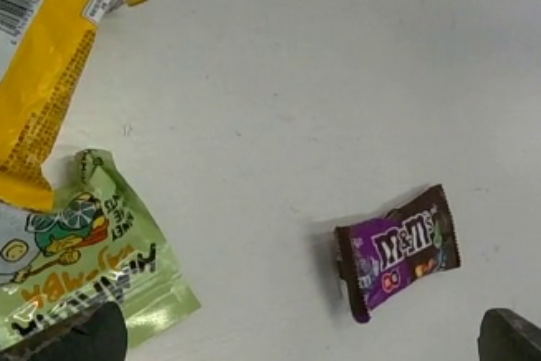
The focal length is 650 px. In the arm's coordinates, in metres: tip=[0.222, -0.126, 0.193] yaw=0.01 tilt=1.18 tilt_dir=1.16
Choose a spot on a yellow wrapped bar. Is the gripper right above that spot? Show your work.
Yellow wrapped bar: pixel (12, 43)
Spot straight below the gripper: (20, 322)
Offset right in the image ≈ -0.019 m
Offset up in the image ≈ 0.109 m
Image right, in the arm's axes = (cos(yaw), sin(yaw)) = (cos(0.01), sin(0.01)) = (1.000, 0.010)
Image up, in the arm's axes = (-sin(yaw), cos(yaw)) = (-0.010, 1.000)
Move = offset right × image right + offset up × image up = -0.019 × (1.000, 0.010) + 0.109 × (-0.010, 1.000) = (-0.020, 0.109) m
Target = tip + move = (0.222, -0.126) + (-0.020, 0.109) = (0.202, -0.017) m
Length of the move = √((-0.020)² + 0.109²) = 0.111 m
Lined up (within 0.02 m)? 0.111 ≥ 0.02, so no
